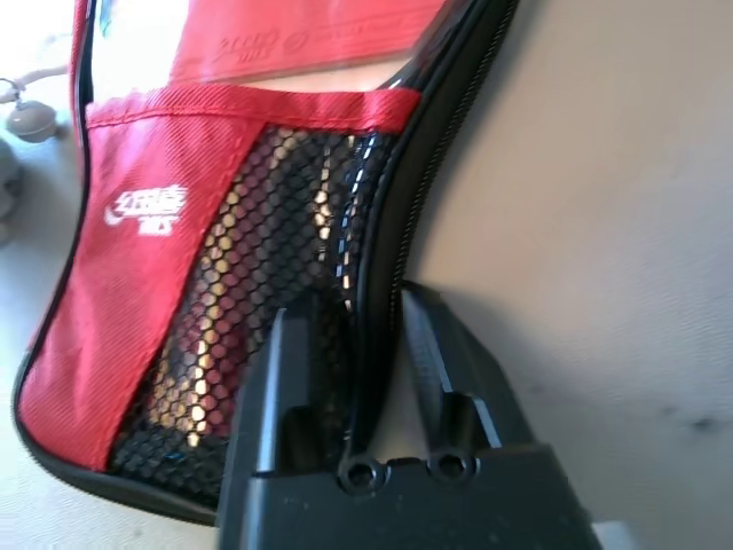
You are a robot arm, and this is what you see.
**Any idea how far point (339, 441) is from point (470, 21) in mm? Just the number.**
121

**In this picture, how far from the camera is point (470, 21) in mm? Just the number.**
124

**Check: point (381, 125) nearer than 58 millimetres to camera? Reply YES or NO.**
NO.

**the depth at point (507, 151) in mm? Just the number.**
131

**How far is point (627, 509) located from point (507, 151) in mm? Just the number.**
97

**From the camera, how far is point (339, 441) in mm? Just the number.**
122

**From point (454, 419), how far is point (381, 125) in mm? Just the number.**
77

**Depth to point (229, 89), please. (in mm) Just the number.**
135

